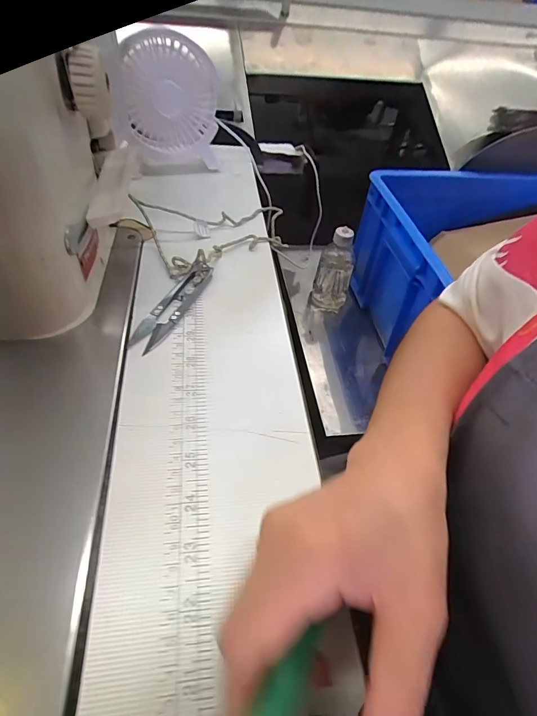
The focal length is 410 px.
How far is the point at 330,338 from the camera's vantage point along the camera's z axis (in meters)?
0.692

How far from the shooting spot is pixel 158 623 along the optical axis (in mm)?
183

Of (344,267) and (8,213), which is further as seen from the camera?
(344,267)

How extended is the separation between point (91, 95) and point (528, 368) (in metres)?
0.287

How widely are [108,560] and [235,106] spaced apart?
0.746 metres

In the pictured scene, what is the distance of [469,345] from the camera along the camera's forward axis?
27.8cm

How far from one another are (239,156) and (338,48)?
435 millimetres

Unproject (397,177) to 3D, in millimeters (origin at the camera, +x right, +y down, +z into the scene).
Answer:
(213, -299, 672)

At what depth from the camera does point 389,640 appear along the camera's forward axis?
135mm

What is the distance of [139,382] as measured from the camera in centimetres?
26.8

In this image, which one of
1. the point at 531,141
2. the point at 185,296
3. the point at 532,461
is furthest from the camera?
the point at 531,141

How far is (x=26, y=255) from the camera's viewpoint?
264mm

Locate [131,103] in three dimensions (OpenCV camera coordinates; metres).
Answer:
(-0.139, -0.258, 0.411)

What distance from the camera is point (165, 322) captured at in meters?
0.307

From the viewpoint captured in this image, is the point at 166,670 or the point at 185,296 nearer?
the point at 166,670

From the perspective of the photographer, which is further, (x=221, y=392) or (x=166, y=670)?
(x=221, y=392)

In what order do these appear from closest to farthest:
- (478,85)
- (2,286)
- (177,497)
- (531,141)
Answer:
1. (177,497)
2. (2,286)
3. (531,141)
4. (478,85)

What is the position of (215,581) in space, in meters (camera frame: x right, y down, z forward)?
(-0.026, 0.109, 0.197)

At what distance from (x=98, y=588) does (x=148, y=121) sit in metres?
0.435

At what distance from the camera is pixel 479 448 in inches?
7.81

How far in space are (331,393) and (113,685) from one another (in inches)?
18.77

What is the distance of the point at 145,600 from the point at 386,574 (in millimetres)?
114

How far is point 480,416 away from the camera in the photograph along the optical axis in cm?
20.2
